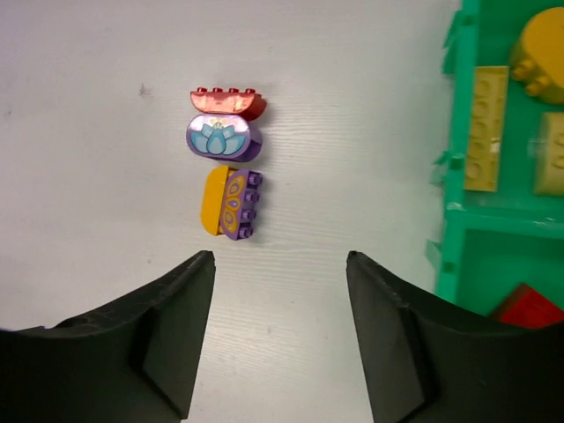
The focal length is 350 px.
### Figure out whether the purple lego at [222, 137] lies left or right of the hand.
left

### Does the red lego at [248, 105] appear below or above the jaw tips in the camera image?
above

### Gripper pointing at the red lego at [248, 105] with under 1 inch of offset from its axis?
no

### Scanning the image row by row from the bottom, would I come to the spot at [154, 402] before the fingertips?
yes

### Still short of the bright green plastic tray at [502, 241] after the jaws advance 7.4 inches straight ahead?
no

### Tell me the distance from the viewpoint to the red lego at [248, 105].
about 11.7 inches

